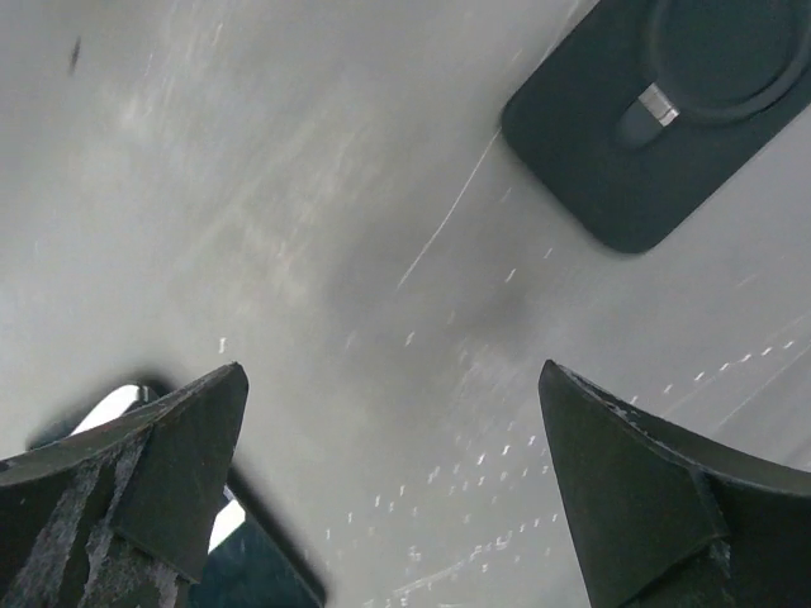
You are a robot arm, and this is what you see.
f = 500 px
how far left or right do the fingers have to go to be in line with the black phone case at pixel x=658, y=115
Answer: About 9.0 cm to the right, I think.
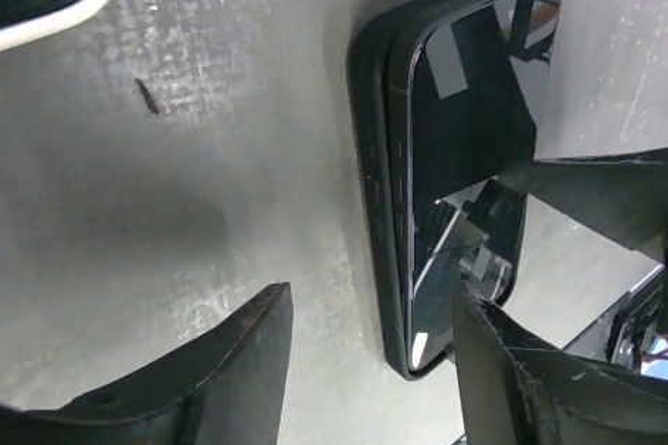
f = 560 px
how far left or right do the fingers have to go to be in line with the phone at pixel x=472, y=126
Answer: About 3.2 cm to the right, I think.
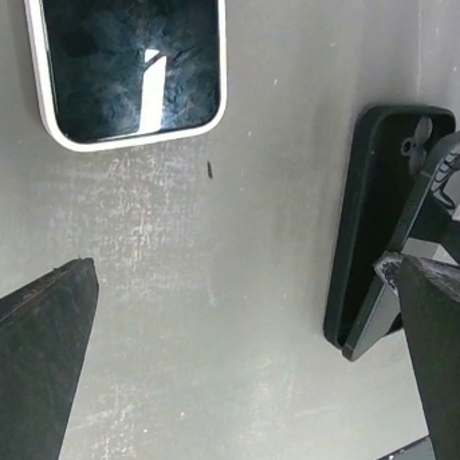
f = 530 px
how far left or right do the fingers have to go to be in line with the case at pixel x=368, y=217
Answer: About 7.0 cm to the right, I think.
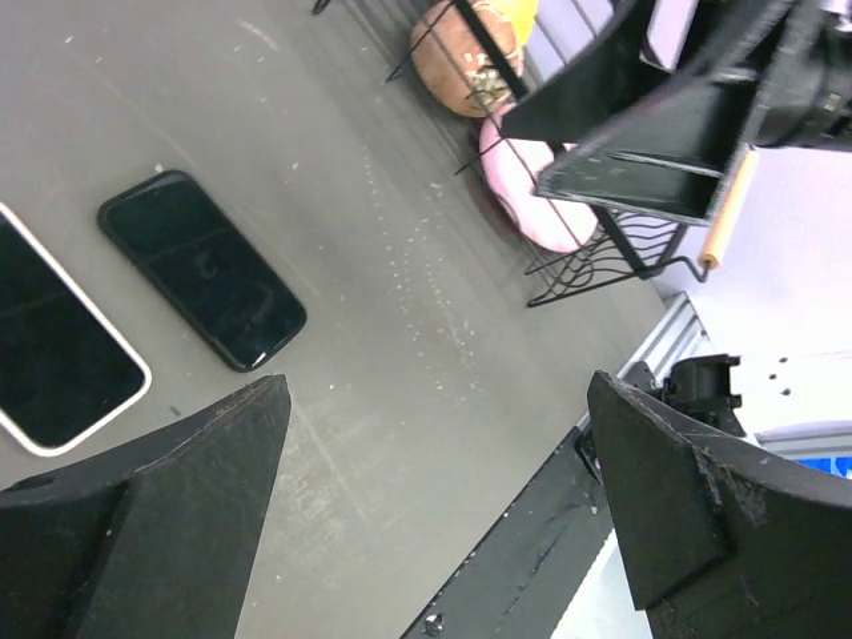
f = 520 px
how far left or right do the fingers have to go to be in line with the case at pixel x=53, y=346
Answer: About 22.8 cm to the left, I think.
